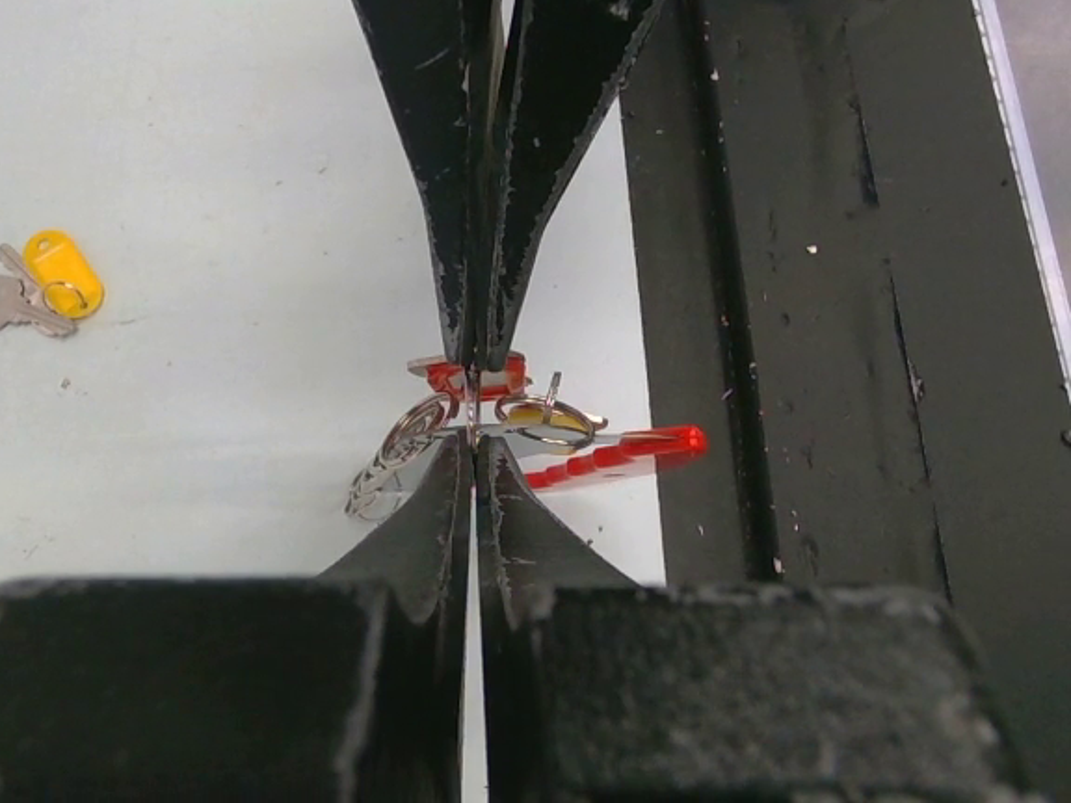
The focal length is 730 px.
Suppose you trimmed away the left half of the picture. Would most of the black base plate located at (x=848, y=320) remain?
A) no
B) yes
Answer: B
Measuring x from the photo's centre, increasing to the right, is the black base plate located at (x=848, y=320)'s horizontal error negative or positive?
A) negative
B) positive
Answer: B
